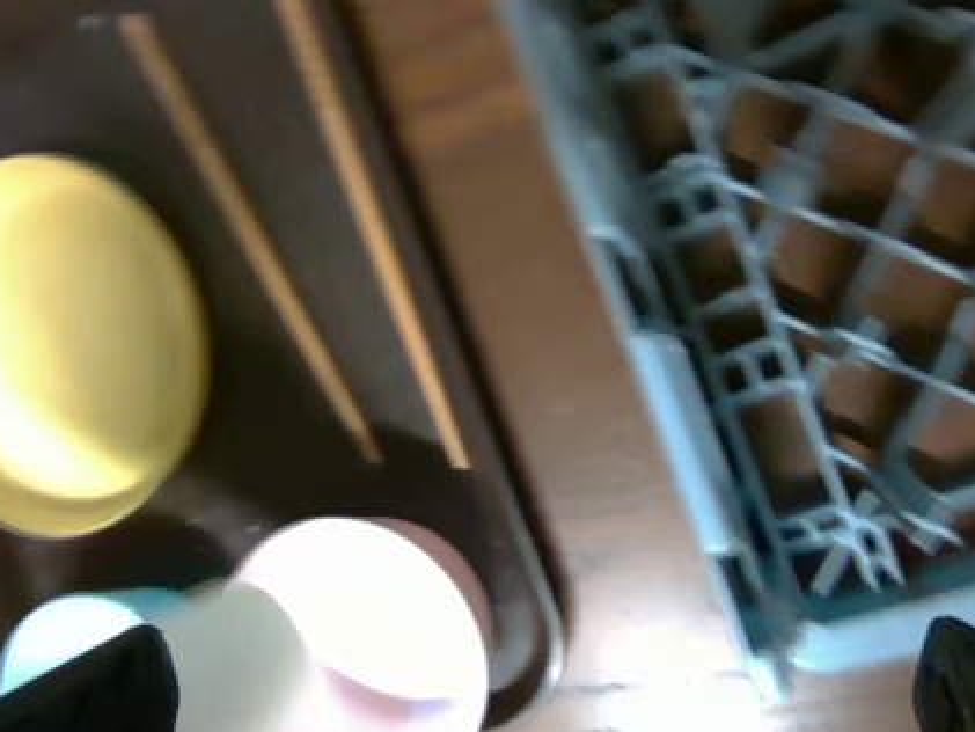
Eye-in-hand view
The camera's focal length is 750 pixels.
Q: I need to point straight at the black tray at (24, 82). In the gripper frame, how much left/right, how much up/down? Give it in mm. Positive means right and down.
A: [-256, -67]
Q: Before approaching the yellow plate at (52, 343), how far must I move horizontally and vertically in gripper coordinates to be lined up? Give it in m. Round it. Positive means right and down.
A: [-0.25, 0.06]
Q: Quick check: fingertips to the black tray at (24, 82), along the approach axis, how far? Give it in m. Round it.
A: 0.33
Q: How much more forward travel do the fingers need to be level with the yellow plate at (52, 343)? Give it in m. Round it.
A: 0.29
